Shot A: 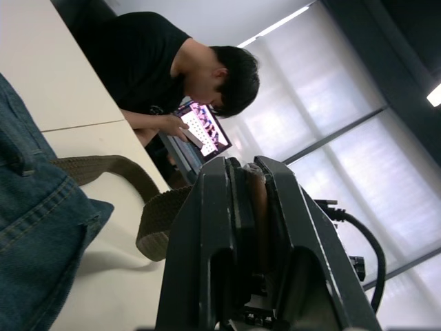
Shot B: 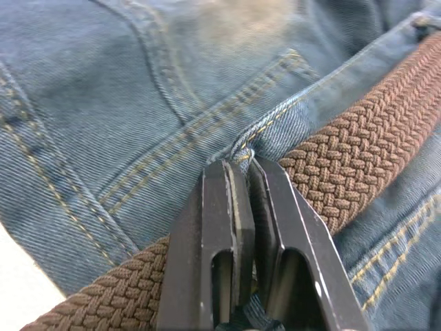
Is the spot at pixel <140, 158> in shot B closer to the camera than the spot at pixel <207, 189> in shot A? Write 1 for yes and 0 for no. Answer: 0
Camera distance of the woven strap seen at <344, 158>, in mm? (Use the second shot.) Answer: About 89 mm
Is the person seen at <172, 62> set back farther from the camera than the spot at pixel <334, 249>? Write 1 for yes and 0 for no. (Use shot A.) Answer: 1
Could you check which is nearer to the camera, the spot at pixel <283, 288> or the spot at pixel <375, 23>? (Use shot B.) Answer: The spot at pixel <283, 288>
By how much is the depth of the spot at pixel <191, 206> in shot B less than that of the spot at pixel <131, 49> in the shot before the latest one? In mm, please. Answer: 796 mm
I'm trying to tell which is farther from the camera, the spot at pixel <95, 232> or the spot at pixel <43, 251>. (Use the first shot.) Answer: The spot at pixel <95, 232>
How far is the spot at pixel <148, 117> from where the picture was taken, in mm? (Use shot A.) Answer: About 962 mm
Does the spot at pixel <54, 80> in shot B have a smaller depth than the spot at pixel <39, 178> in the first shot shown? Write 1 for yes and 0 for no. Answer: 1
